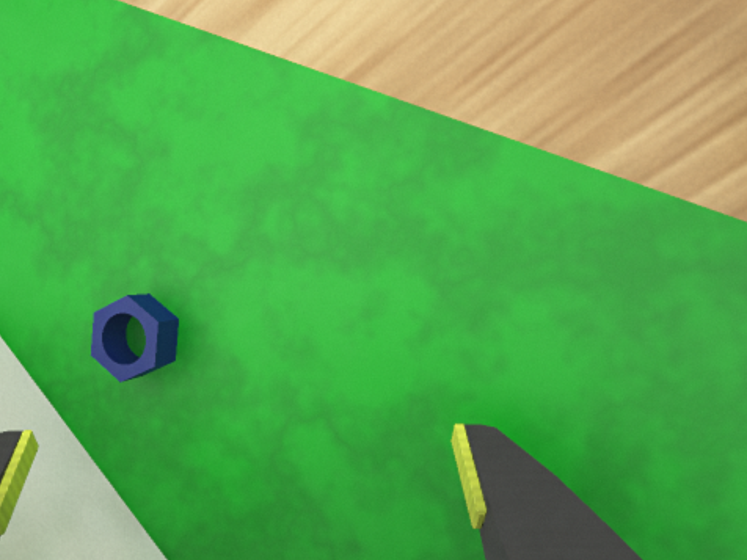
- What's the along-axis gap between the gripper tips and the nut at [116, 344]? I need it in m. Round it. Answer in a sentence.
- Along where the gripper points, the separation between its tips and the nut at [116, 344] is 0.03 m.
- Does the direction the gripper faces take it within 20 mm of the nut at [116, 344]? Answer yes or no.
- no
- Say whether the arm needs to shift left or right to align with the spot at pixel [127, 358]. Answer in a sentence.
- To center on the spot at pixel [127, 358], the arm must translate left.
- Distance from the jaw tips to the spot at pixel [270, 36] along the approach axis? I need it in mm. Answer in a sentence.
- In the pointing direction, the distance still to close between the jaws and the spot at pixel [270, 36] is 66 mm.
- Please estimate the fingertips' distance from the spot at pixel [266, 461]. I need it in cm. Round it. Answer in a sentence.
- The distance separating the spot at pixel [266, 461] from the fingertips is 3 cm.
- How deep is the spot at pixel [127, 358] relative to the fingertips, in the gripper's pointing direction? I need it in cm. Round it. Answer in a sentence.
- The approach depth from the fingertips to the spot at pixel [127, 358] is about 3 cm.
